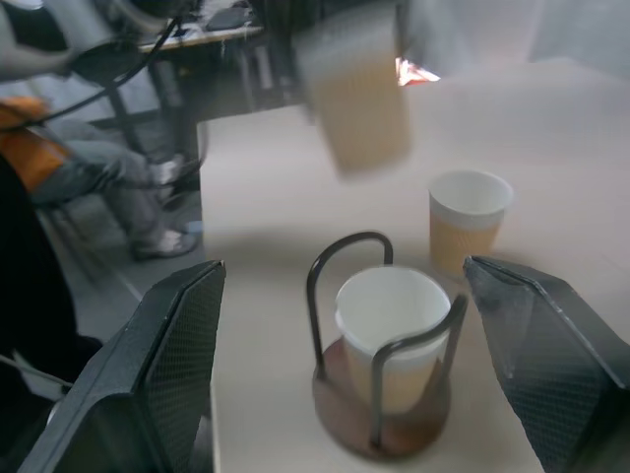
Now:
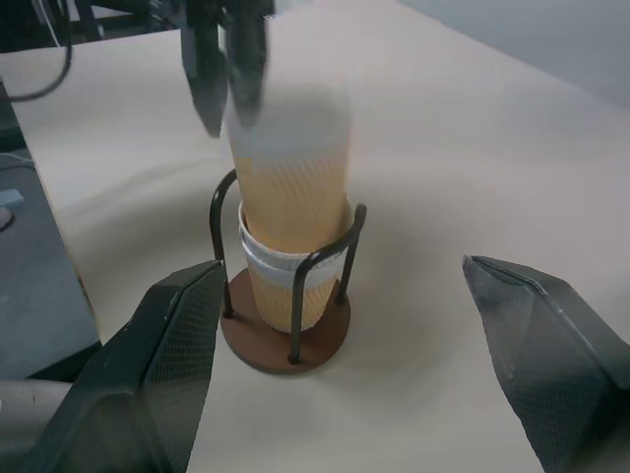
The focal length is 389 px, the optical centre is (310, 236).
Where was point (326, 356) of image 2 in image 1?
[411, 450]
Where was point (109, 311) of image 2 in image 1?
[223, 348]
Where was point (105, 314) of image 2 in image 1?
[220, 350]
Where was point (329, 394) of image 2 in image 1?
out of view
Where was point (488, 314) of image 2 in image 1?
on the gripper
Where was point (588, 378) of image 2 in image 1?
on the gripper
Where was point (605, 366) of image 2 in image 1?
on the gripper
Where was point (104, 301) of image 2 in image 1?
[222, 337]
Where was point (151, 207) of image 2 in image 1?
[279, 258]
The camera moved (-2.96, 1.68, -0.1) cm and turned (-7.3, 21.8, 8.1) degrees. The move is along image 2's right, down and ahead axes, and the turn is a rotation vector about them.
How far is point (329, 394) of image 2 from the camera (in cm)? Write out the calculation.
Match in image 1: out of view, so can't triangulate
Depth: about 26.6 cm
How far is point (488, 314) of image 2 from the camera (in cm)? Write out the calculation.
Match in image 1: it moves with the camera, so can't triangulate
Depth: about 8.9 cm
